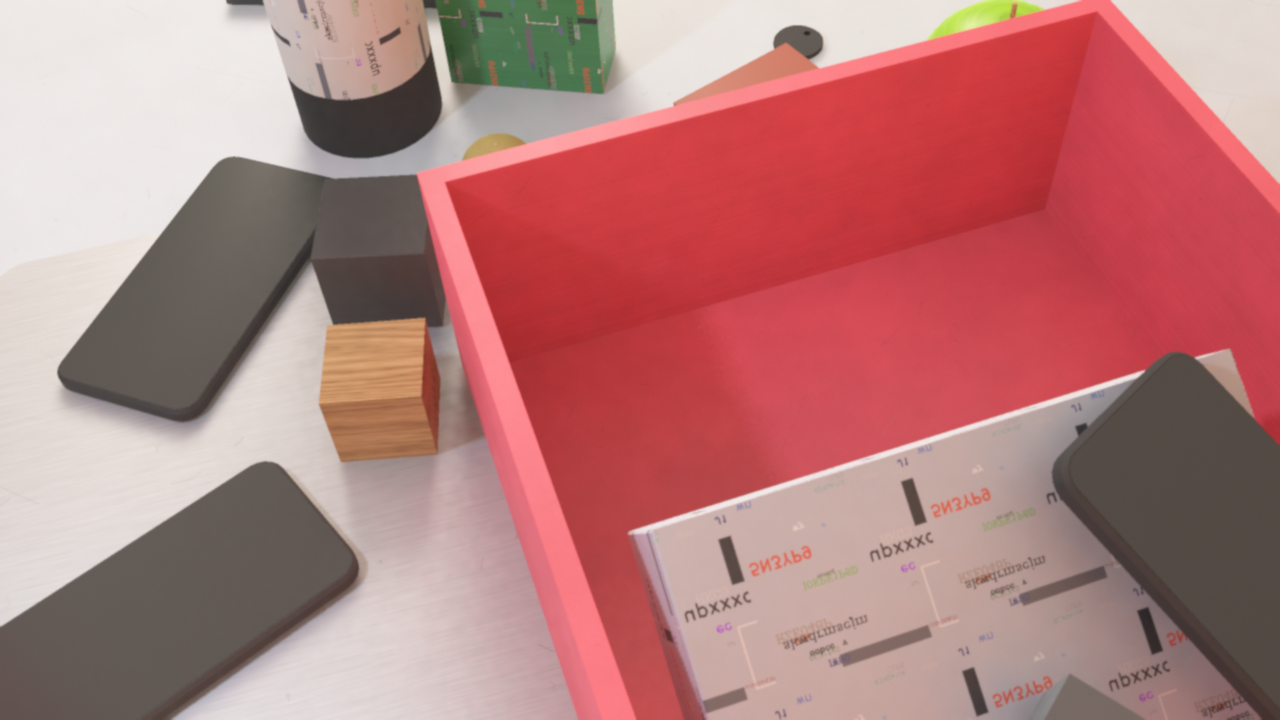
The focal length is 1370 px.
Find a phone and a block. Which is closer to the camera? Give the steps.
Phone: pixel (199, 291), depth ≈ 64.8 cm
Block: pixel (380, 390), depth ≈ 56.3 cm
Depths: 56.3 < 64.8
Closer: block
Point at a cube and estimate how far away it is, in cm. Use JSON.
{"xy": [377, 252], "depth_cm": 60.0}
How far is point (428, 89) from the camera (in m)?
0.71
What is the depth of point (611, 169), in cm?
55.0
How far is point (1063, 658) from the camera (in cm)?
42.3
